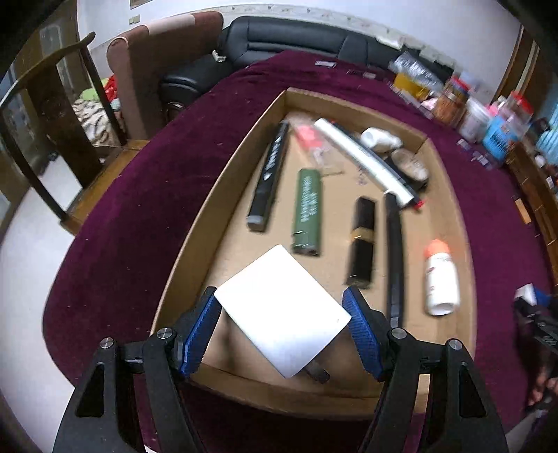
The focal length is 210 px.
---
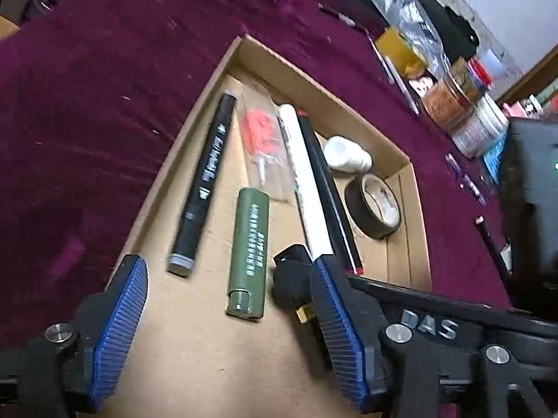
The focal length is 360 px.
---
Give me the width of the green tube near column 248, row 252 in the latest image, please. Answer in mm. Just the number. 20
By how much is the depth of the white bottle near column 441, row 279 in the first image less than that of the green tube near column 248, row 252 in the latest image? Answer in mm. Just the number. 62
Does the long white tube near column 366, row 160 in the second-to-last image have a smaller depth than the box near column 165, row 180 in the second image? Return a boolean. False
